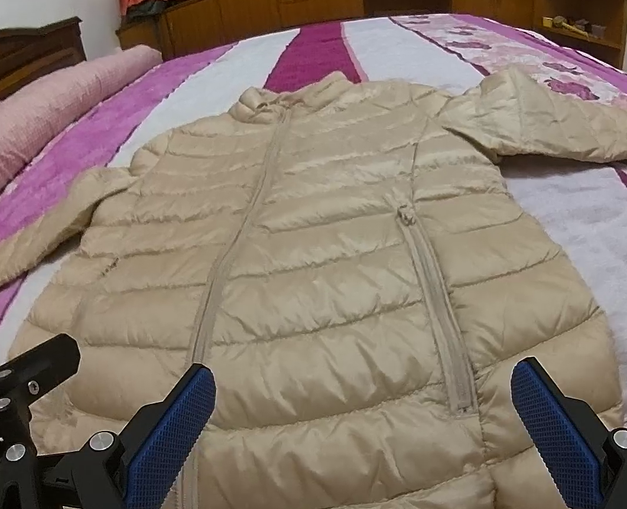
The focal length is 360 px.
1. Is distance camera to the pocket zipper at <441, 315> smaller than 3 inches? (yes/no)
No
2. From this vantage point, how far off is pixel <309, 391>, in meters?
0.157 meters
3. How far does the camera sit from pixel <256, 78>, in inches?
27.9 inches
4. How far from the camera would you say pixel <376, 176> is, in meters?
0.290 meters
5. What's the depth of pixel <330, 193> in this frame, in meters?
0.281 meters
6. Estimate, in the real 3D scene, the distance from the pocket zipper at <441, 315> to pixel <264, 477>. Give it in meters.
0.115 meters
